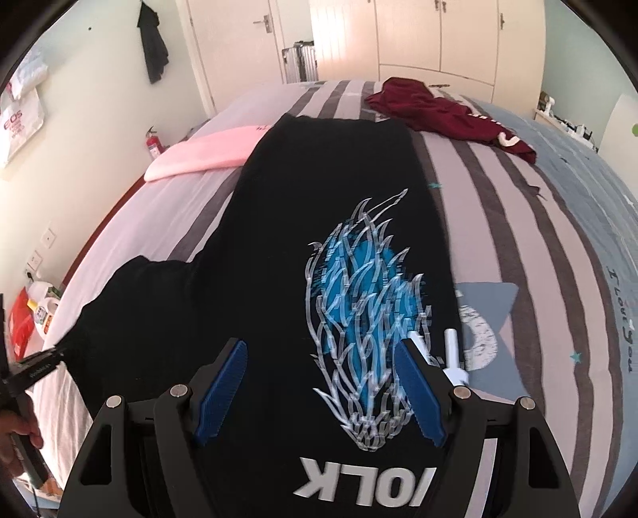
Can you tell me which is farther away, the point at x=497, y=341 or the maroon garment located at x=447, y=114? The maroon garment located at x=447, y=114.
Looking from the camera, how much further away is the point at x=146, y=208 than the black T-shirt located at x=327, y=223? About 10.1 cm.
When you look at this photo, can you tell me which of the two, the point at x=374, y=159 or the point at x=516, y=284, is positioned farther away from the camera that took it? The point at x=374, y=159.
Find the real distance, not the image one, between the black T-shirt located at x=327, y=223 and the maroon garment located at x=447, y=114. About 44.5 cm.
